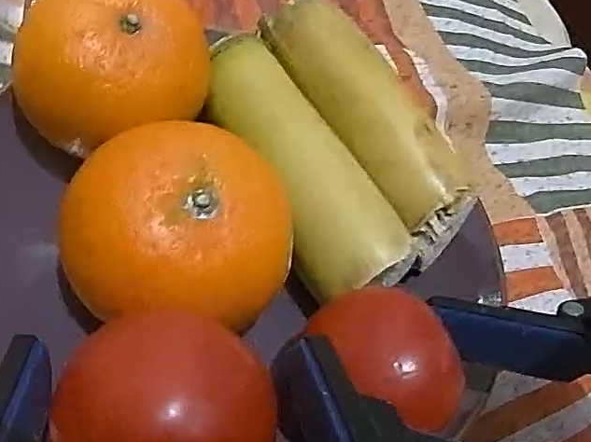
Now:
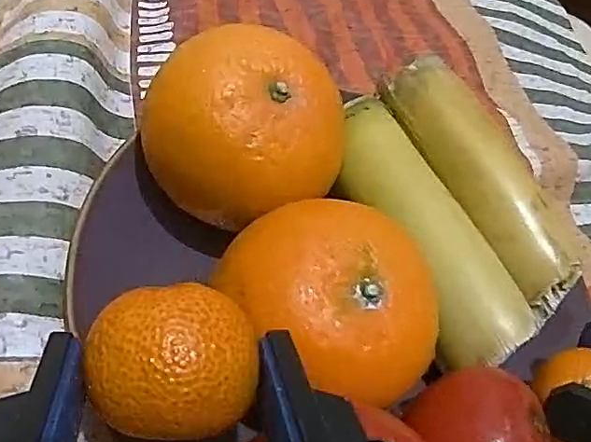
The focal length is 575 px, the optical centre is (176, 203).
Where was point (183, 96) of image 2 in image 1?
[41, 33]
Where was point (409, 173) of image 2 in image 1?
[280, 102]
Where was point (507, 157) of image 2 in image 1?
[391, 86]
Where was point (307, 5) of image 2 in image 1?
out of view
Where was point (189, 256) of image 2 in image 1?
[52, 184]
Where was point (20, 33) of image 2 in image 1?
out of view
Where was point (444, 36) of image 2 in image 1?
out of view
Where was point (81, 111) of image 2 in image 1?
out of view
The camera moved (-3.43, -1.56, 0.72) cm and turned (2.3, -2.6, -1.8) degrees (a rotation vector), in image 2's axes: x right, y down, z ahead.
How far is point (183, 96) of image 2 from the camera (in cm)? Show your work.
Same point in image 1: (41, 33)
Lens distortion: too large to triangulate
Estimated depth ≈ 16.4 cm
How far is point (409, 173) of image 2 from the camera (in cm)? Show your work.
Same point in image 1: (280, 102)
Lens distortion: too large to triangulate
Estimated depth ≈ 18.5 cm
